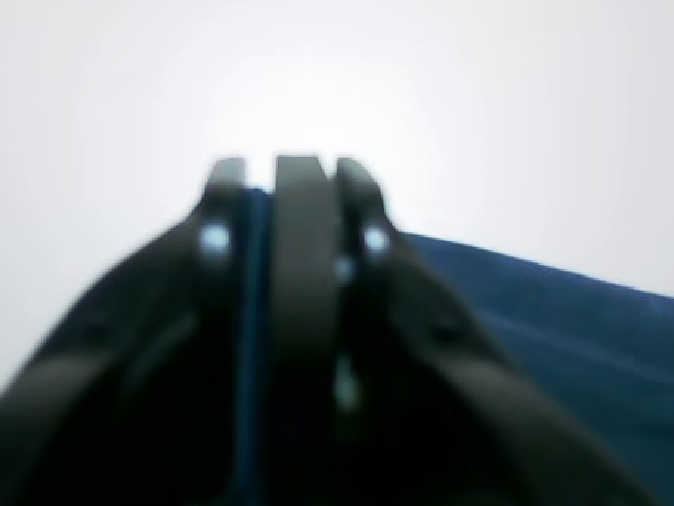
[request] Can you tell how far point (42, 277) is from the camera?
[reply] Close to 195mm.
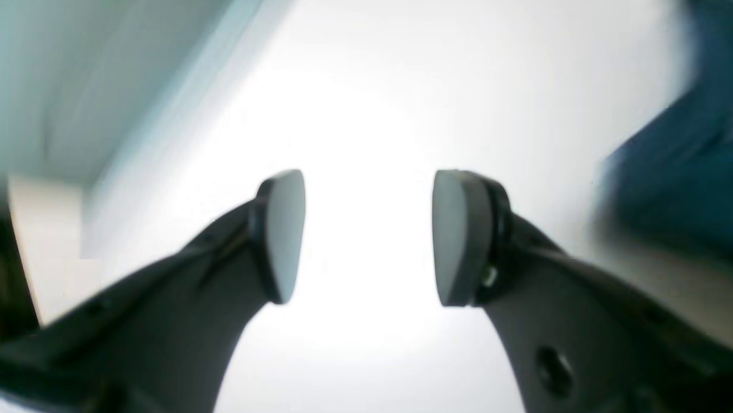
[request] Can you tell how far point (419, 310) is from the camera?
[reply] Close to 258mm.
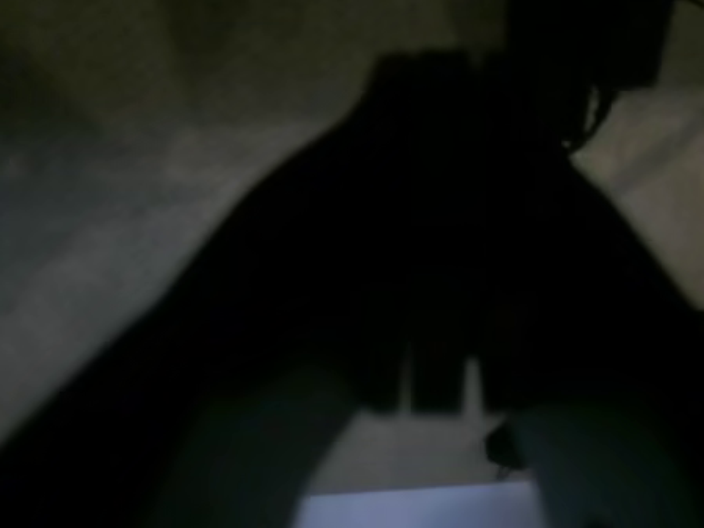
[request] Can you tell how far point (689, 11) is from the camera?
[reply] Close to 681mm.
